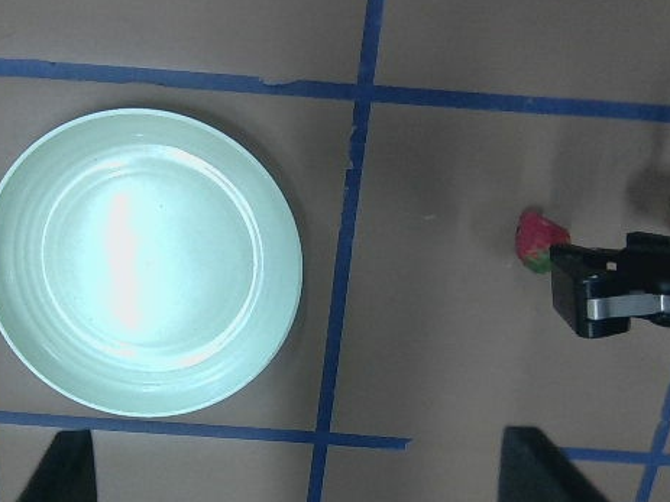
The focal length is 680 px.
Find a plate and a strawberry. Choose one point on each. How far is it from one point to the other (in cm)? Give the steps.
Plate: at (141, 242), depth ~ 42.8 cm
Strawberry: at (536, 232), depth ~ 41.1 cm
Offset across the image ~ 24.2 cm
Depth offset = 42.8 - 41.1 = 1.7 cm
Total distance = sqrt(offset across the image**2 + depth offset**2) = sqrt(24.2**2 + 1.7**2) = 24.3 cm
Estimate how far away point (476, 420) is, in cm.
47.3
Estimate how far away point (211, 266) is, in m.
0.432
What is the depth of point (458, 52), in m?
0.398
